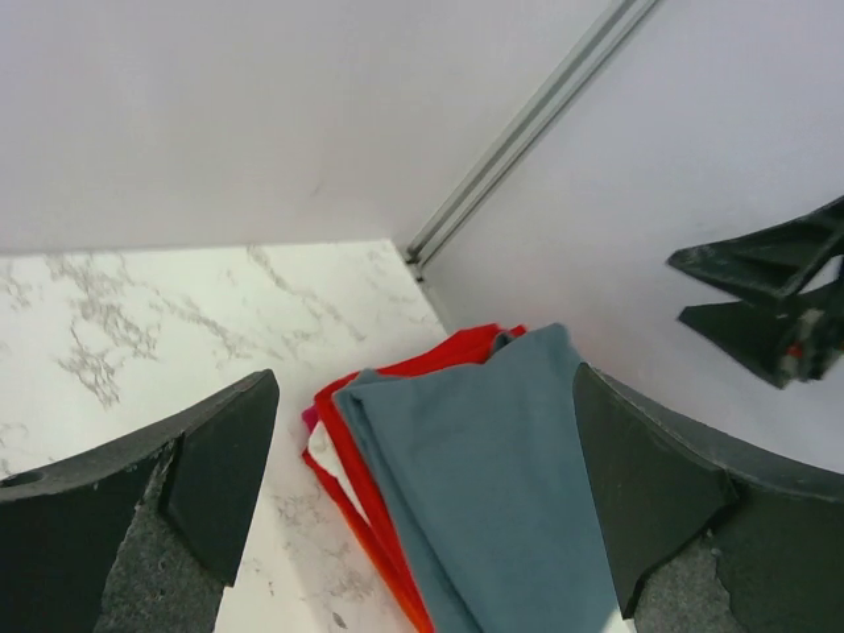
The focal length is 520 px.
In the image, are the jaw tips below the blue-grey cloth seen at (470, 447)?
no
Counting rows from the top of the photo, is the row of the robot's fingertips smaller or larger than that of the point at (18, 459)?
smaller
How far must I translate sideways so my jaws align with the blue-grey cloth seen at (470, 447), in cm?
2.9 to the right
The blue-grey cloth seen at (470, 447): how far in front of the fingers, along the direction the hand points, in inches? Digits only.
3.0
